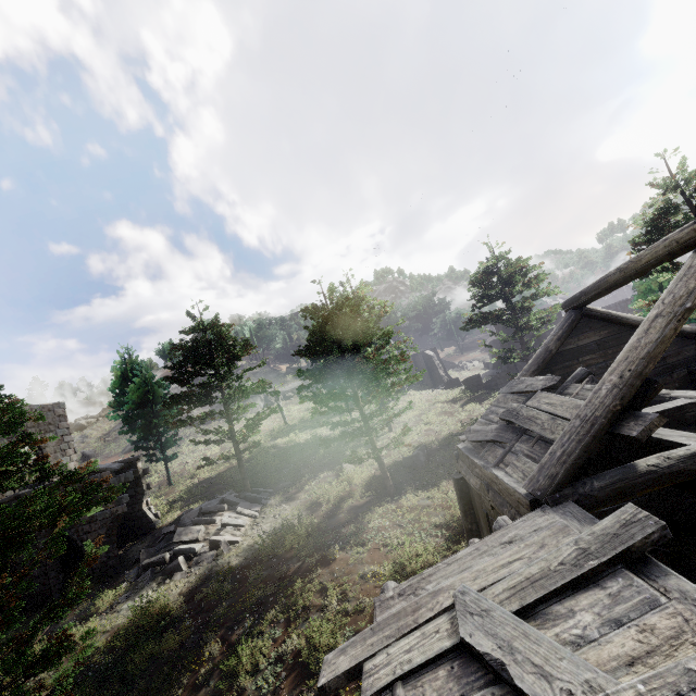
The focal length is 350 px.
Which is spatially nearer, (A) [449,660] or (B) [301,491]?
(A) [449,660]

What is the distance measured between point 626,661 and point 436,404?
2789cm

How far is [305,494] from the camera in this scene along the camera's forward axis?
695 inches

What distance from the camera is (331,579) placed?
1071 cm

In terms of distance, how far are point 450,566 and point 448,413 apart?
23.2m

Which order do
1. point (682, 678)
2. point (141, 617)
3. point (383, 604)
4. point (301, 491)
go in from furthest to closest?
1. point (301, 491)
2. point (141, 617)
3. point (383, 604)
4. point (682, 678)

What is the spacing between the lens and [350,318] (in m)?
15.2

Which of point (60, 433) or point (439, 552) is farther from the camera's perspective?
point (60, 433)

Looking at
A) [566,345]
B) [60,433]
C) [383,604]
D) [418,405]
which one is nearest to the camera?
[383,604]

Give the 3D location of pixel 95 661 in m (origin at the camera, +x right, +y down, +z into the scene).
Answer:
(-7.98, 9.90, 10.98)

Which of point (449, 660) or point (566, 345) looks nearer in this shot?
point (449, 660)

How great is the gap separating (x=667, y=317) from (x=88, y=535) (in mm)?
22058

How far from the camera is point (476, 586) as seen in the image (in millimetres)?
3896

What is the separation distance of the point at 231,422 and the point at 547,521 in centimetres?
1678

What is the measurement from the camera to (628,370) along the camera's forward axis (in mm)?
5047

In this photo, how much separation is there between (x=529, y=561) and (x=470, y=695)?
4.92 ft

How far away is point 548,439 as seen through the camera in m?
6.07

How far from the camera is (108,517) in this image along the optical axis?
1614cm

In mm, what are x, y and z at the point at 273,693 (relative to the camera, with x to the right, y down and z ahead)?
(-1690, 7833, 7895)

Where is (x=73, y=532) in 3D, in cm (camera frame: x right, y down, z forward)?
(-1281, 860, 1623)

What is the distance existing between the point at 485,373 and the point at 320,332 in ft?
104

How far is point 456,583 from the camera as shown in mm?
4148

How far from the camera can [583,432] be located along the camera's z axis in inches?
196
